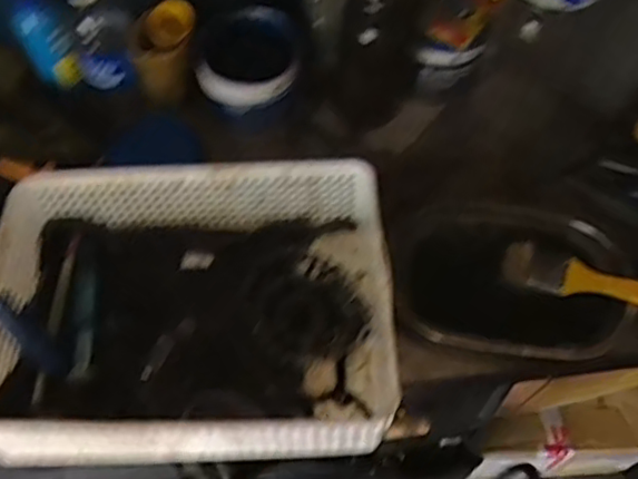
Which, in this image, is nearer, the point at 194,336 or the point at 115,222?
the point at 194,336

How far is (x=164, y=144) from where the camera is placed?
0.744 meters

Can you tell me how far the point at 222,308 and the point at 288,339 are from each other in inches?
2.75

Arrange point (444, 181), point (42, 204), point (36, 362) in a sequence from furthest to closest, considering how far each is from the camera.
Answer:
point (444, 181), point (42, 204), point (36, 362)

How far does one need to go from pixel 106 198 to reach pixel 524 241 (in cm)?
39.7

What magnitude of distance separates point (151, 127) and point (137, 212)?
0.121 m

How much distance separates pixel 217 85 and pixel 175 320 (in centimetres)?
23.9

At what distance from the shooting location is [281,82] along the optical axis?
680mm

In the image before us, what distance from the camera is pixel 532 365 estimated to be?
24.09 inches

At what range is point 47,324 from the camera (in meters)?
0.603

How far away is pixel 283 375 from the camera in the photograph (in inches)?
23.07

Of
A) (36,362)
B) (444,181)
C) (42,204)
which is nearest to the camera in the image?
(36,362)

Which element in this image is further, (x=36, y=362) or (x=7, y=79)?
(x=7, y=79)

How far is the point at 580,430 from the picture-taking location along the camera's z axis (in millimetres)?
997

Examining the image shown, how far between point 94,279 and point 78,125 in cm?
18.4

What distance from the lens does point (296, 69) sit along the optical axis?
74.3 cm

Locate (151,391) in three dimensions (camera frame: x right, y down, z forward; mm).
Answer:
(-139, 127, 583)

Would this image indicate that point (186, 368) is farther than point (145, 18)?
No

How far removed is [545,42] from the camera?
730 millimetres

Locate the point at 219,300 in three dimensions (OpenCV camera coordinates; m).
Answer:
(-0.090, 0.055, 0.634)

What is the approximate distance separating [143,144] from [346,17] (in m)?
0.254

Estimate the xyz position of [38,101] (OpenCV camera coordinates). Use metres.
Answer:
(-0.292, -0.143, 0.724)

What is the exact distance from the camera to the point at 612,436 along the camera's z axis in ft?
3.264
